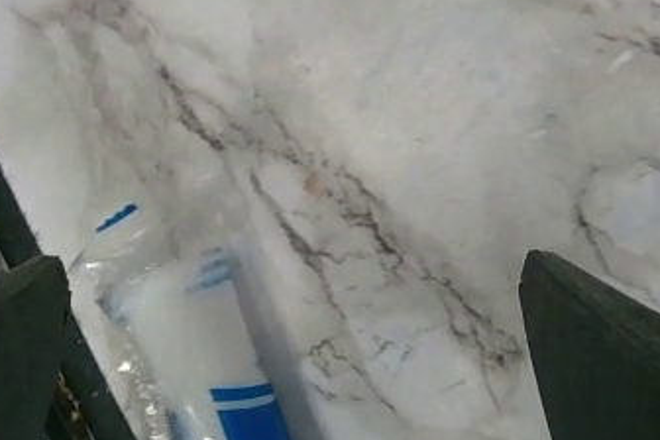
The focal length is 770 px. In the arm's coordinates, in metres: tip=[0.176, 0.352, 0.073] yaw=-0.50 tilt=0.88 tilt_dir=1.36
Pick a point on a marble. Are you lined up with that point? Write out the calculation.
Marble: at (535, 6)
Going straight down, the gripper lands at: (373, 234)
Offset right in the image ≈ 0.042 m
Offset up in the image ≈ 0.056 m
Image right, in the arm's axes = (cos(yaw), sin(yaw)) = (cos(-0.50), sin(-0.50)) = (0.878, -0.479)
Image up, in the arm's axes = (-sin(yaw), cos(yaw)) = (0.479, 0.878)
Move = offset right × image right + offset up × image up = 0.042 × (0.878, -0.479) + 0.056 × (0.479, 0.878) = (0.064, 0.029) m
Goal = tip + move = (0.176, 0.352) + (0.064, 0.029) = (0.240, 0.381) m
Length of the move = √(0.064² + 0.029²) = 0.070 m
Lined up (within 0.02 m)? 0.070 ≥ 0.02, so no
